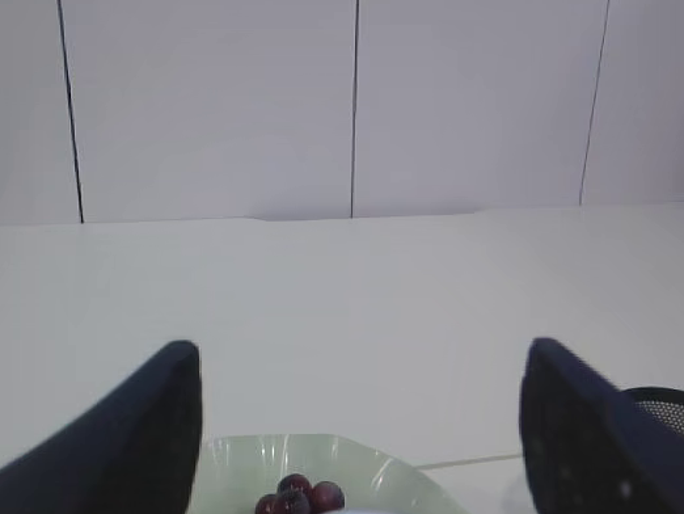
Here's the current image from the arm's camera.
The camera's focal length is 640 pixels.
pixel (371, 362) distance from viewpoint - 59.4 centimeters
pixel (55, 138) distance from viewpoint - 87.4 centimeters
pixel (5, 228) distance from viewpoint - 90.8 centimeters
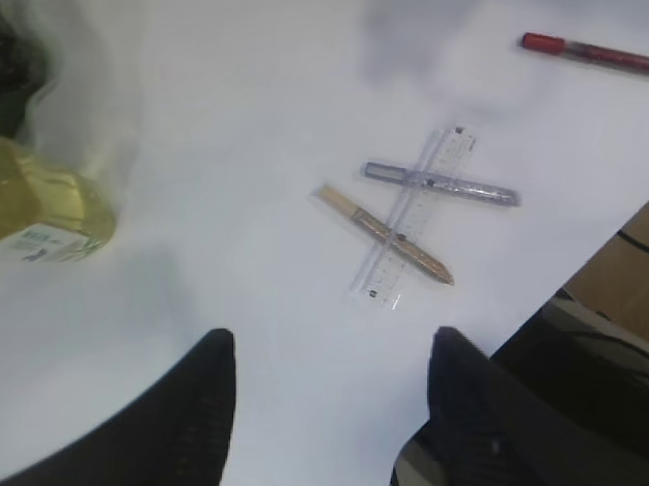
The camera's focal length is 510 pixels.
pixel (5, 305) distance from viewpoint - 39.2 centimeters
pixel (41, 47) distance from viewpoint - 36.3 centimeters
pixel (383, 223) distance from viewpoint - 40.9 centimeters
